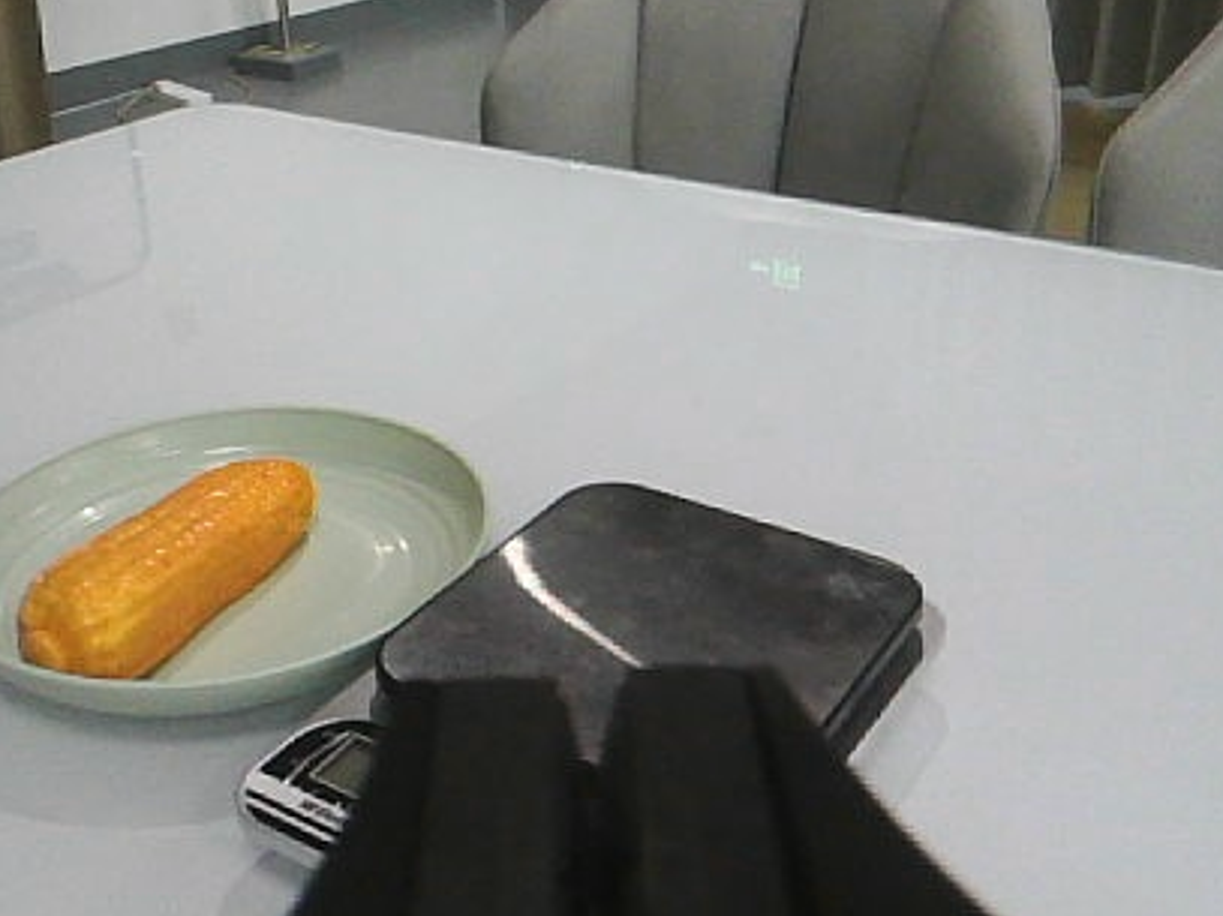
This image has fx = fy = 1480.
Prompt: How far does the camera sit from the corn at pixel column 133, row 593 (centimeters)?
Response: Measured from the camera, the corn at pixel column 133, row 593 is 48.3 centimeters away.

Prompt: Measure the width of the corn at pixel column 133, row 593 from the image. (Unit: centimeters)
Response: The true width of the corn at pixel column 133, row 593 is 4.5 centimeters.

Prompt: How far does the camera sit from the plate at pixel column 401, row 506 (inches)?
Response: Along the camera's viewing axis, the plate at pixel column 401, row 506 is 23.2 inches out.

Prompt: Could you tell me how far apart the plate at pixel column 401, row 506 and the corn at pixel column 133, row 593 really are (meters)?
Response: A string stretched from the plate at pixel column 401, row 506 to the corn at pixel column 133, row 593 would measure 0.133 meters.

